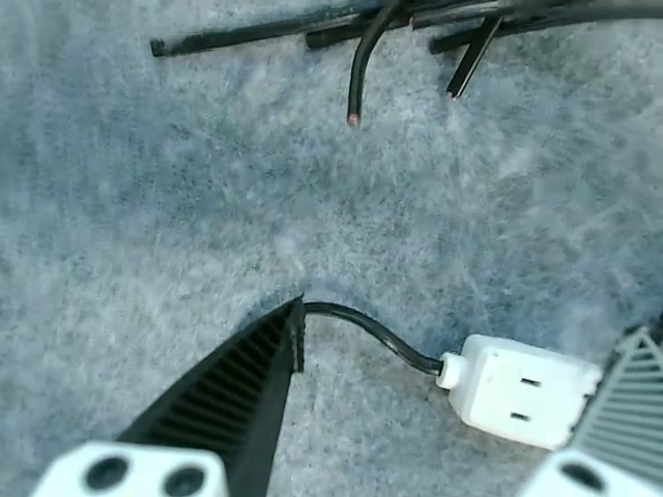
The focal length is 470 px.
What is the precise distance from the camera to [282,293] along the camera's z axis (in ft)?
0.630

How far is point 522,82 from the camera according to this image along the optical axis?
17.9 cm

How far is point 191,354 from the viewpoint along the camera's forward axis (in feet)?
0.656

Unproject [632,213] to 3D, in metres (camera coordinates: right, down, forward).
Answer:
(0.106, -0.012, 0.165)

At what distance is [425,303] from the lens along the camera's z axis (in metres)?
0.178

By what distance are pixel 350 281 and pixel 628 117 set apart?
4.59 inches

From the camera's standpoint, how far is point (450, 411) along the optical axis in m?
0.171

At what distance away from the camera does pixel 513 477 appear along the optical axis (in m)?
0.163

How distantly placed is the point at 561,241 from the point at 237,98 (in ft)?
0.474

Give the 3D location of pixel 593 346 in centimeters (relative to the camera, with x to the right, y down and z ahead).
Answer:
(9.1, 3.4, 16.3)

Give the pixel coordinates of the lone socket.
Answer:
(522, 391)

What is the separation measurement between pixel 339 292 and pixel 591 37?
0.438 ft

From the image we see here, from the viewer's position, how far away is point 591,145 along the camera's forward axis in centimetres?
17.0

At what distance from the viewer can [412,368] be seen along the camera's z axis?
17.6cm

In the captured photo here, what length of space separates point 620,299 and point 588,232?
25 mm
